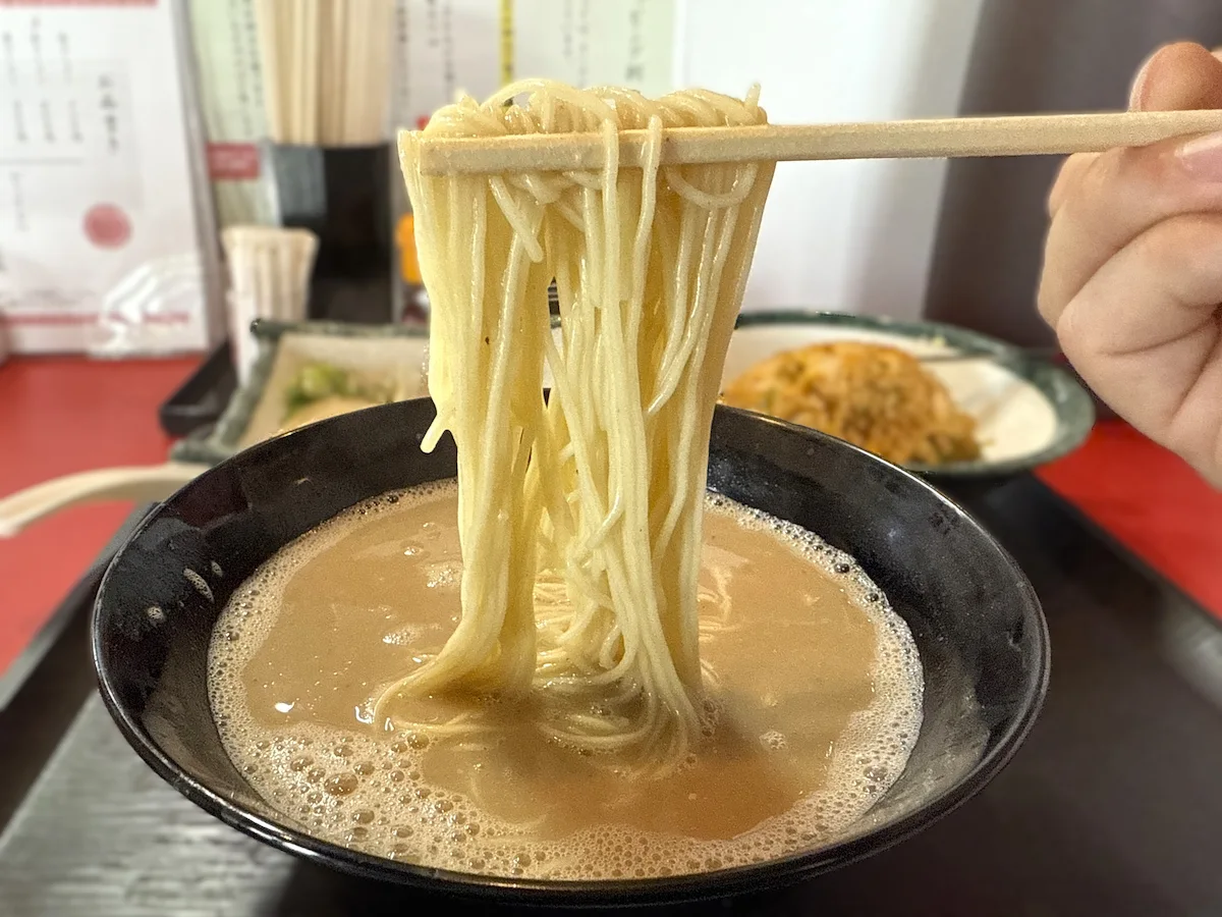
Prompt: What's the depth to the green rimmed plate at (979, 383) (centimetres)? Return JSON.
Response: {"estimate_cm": 53.1}

